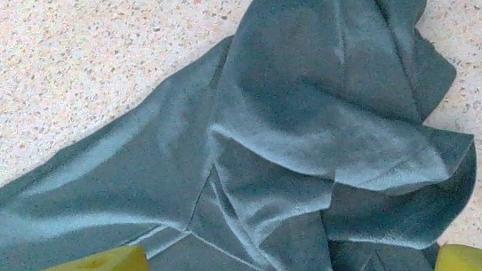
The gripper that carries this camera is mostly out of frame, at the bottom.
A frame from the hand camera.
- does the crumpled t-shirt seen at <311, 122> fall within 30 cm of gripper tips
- Yes
